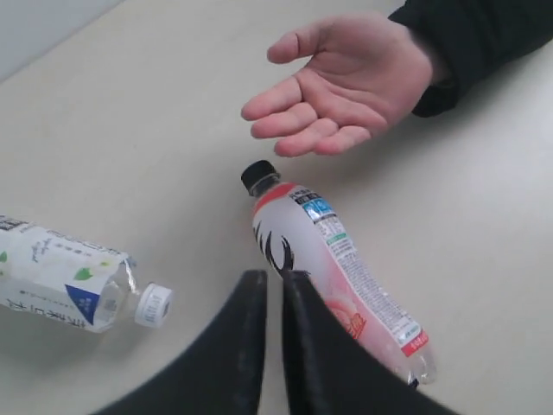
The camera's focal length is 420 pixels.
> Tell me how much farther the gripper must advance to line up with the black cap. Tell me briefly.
24.0 cm from the fingertips.
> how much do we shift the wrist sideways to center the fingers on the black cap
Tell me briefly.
1.2 cm to the left.
